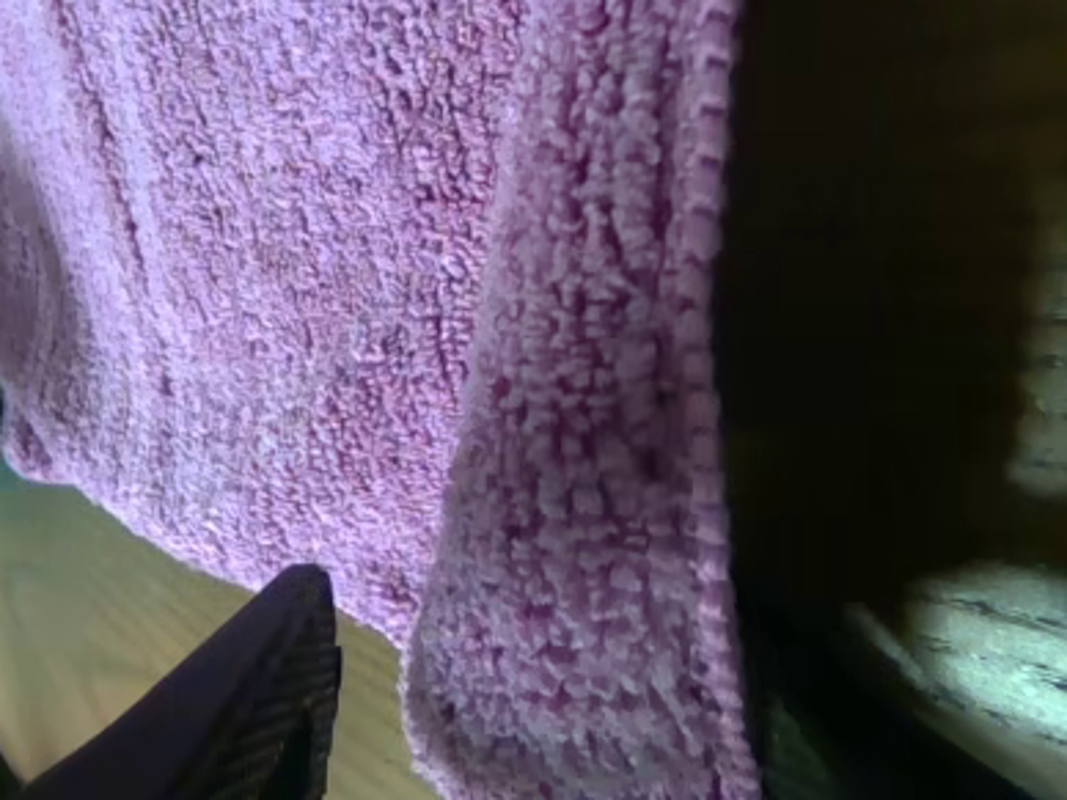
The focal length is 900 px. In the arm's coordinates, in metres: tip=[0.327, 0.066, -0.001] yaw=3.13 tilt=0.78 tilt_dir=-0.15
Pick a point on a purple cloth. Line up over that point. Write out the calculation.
Purple cloth: pixel (325, 42)
Going straight down, the gripper lands at: (506, 628)
Gap right in the picture ≈ -0.053 m
Gap up in the picture ≈ 0.057 m
Picture right, in the arm's axes = (cos(yaw), sin(yaw)) = (cos(3.13), sin(3.13)) = (-1.000, 0.012)
Picture up, in the arm's axes = (-sin(yaw), cos(yaw)) = (-0.012, -1.000)
Move = gap right · picture right + gap up · picture up = -0.053 · (-1.000, 0.012) + 0.057 · (-0.012, -1.000) = (0.052, -0.058) m
Target = tip + move = (0.327, 0.066) + (0.052, -0.058) = (0.379, 0.008) m
Distance to move = √(0.052² + (-0.058)²) = 0.078 m
Lined up already (within 0.02 m)? 0.078 ≥ 0.02, so no
